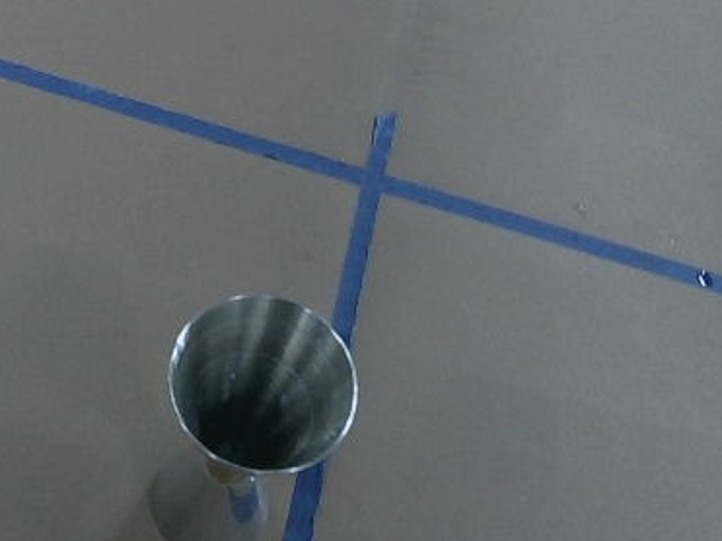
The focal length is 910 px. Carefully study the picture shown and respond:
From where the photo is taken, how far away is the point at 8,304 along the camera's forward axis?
1.101ft

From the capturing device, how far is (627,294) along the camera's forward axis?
41.4 cm

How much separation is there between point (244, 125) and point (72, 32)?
0.302 ft

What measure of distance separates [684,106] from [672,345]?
0.14m

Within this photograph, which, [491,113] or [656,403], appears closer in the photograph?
[656,403]

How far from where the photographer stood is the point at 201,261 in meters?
0.37

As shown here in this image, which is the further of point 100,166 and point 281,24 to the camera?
point 281,24

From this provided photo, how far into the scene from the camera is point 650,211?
17.42 inches

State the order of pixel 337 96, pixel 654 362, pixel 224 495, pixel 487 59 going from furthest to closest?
1. pixel 487 59
2. pixel 337 96
3. pixel 654 362
4. pixel 224 495

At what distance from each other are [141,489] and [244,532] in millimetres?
40

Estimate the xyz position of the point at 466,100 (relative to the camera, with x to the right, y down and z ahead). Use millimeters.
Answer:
(51, -83, 449)

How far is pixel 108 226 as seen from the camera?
0.36m

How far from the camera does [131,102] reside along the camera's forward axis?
1.302ft

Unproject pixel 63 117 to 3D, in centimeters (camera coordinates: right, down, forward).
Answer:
(-12.9, -6.7, 38.4)

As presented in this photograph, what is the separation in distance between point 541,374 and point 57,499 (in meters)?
0.20

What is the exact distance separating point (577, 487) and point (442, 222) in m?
0.12

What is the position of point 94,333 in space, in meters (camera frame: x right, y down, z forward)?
(-0.102, 0.024, 0.338)

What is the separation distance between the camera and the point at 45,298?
34.0cm

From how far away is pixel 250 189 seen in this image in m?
0.39

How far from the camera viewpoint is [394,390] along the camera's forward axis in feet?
1.18

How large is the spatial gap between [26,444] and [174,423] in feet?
0.17

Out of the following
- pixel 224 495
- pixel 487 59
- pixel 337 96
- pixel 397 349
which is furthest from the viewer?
pixel 487 59

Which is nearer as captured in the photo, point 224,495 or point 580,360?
point 224,495
